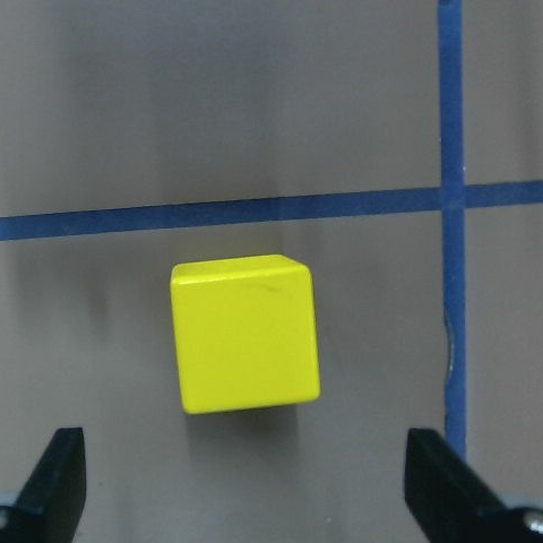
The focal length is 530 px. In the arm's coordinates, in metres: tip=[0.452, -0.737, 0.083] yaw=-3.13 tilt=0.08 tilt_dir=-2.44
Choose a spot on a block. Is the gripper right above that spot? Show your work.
Block: at (244, 321)
Spot straight below the gripper: (226, 367)
Offset right in the picture ≈ 0.006 m
Offset up in the picture ≈ 0.017 m
Picture right, in the arm's axes = (cos(yaw), sin(yaw)) = (cos(-3.13), sin(-3.13)) = (-1.000, -0.012)
Picture up, in the arm's axes = (-sin(yaw), cos(yaw)) = (0.012, -1.000)
Move = offset right · picture right + offset up · picture up = 0.006 · (-1.000, -0.012) + 0.017 · (0.012, -1.000) = (-0.006, -0.017) m
New position = tip + move = (0.452, -0.737) + (-0.006, -0.017) = (0.446, -0.754) m
Length of the move = √((-0.006)² + (-0.017)²) = 0.018 m
Lined up (within 0.02 m)? 0.018 < 0.02, so yes
